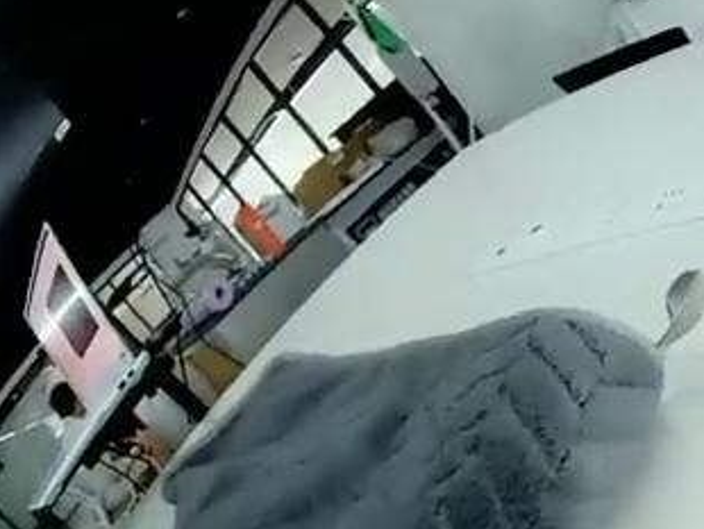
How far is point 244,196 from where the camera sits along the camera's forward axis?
581.3 centimetres

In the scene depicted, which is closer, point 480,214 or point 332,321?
point 480,214

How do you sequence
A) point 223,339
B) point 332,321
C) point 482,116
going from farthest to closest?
point 482,116 → point 223,339 → point 332,321

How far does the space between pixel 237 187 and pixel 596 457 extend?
19.540 feet

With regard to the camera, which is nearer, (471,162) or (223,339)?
(471,162)

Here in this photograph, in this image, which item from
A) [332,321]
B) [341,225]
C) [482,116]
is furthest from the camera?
[482,116]

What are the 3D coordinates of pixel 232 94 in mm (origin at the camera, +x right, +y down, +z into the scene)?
(-1284, -1805, 4707)

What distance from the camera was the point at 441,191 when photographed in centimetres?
75.3

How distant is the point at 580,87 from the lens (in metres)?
0.843

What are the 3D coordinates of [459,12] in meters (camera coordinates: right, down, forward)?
(0.500, -1.367, 2.253)

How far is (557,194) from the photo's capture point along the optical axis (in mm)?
383

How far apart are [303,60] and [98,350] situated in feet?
12.435

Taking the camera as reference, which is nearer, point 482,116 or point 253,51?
point 482,116

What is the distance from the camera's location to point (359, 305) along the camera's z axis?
528mm

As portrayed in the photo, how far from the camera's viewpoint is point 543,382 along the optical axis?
0.130 m

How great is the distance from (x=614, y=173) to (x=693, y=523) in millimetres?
302

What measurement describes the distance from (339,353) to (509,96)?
2.300 metres

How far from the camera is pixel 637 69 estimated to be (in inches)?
23.38

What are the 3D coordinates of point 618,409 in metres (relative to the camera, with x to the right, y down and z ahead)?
(0.077, 0.041, 0.119)

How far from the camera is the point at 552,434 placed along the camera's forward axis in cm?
11.9

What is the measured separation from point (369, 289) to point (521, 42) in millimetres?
2138

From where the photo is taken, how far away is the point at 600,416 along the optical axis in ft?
0.389

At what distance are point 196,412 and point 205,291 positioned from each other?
126.2cm
